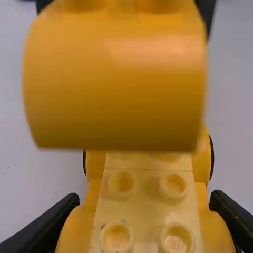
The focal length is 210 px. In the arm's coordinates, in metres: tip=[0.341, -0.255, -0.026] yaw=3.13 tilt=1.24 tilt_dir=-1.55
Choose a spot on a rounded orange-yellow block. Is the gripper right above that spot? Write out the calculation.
Rounded orange-yellow block: at (115, 95)
Going straight down, the gripper lands at: (144, 203)
Gap right in the image: about 0.000 m
Gap up in the image: about -0.012 m, ignoring height (the point only appears above the landing spot because of the viewpoint)
Image right, in the arm's axes = (cos(yaw), sin(yaw)) = (cos(3.13), sin(3.13)) = (-1.000, 0.012)
Image up, in the arm's axes = (-sin(yaw), cos(yaw)) = (-0.012, -1.000)
Move = gap right * image right + gap up * image up = 0.000 * (-1.000, 0.012) + (-0.012) * (-0.012, -1.000) = (0.000, 0.012) m
Goal = tip + move = (0.341, -0.255) + (0.000, 0.012) = (0.341, -0.243) m
Distance to move = sqrt(0.000^2 + 0.012^2) = 0.012 m
Lined up (within 0.02 m)? 0.012 < 0.02, so yes
